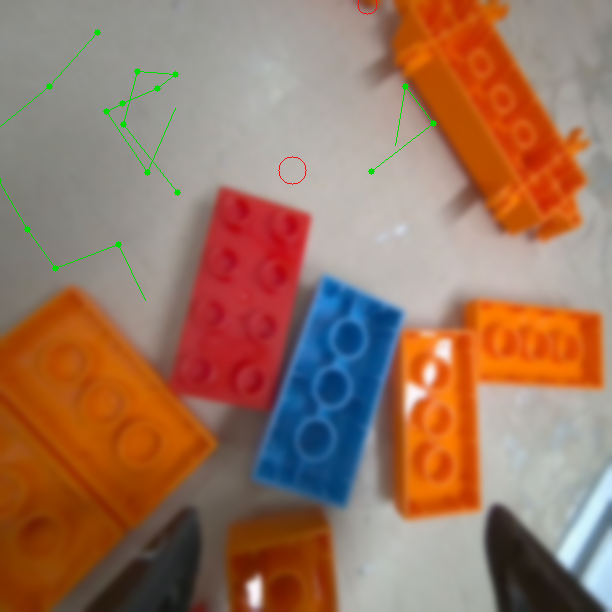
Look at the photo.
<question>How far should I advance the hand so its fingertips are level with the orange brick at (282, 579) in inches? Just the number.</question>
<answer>0.2</answer>
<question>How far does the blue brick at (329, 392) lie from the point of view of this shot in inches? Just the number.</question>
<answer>4.9</answer>
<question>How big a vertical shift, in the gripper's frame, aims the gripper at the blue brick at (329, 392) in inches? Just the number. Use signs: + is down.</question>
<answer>-0.4</answer>
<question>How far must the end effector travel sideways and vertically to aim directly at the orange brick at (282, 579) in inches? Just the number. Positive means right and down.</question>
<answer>-0.7, 1.3</answer>
